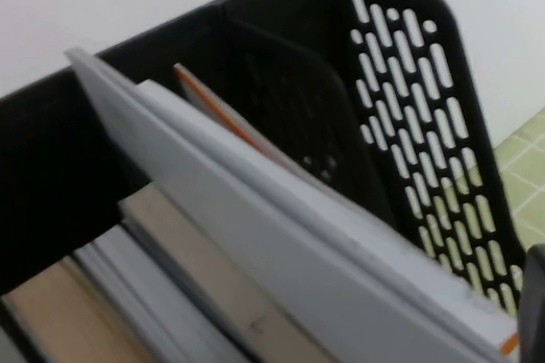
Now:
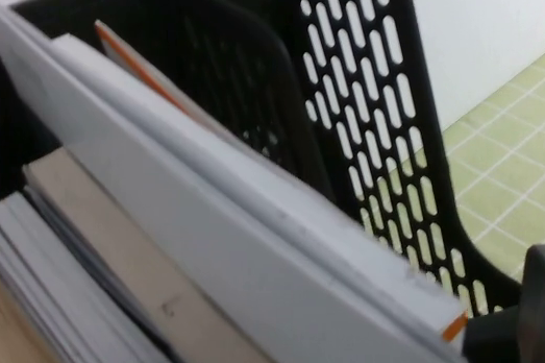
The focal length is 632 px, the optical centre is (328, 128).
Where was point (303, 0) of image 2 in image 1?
[353, 30]
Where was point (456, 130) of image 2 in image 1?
[510, 145]
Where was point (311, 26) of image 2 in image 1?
[362, 55]
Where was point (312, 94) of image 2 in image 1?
[366, 118]
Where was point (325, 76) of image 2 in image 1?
[378, 101]
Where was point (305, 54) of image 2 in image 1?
[358, 81]
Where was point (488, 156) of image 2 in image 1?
[544, 170]
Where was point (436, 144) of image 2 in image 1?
[489, 162]
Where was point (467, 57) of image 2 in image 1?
[517, 72]
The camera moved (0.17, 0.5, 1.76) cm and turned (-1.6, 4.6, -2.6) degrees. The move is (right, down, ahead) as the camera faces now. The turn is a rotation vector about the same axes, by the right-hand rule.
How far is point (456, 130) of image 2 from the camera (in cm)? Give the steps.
In image 1: (510, 145)
Lens distortion: small
Corrected for the turn = (510, 145) rotated by (1.6, -4.6, 2.6) degrees = (456, 134)
Disparity in y = 134 − 130 = 4 px, too small to triangulate
Depth by eye ≈ 70.8 cm
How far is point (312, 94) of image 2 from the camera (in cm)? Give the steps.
In image 1: (366, 118)
Lens distortion: small
Corrected for the turn = (366, 118) rotated by (1.6, -4.6, 2.6) degrees = (316, 101)
Disparity in y = 101 − 94 = 7 px, too small to triangulate
Depth by eye ≈ 43.8 cm
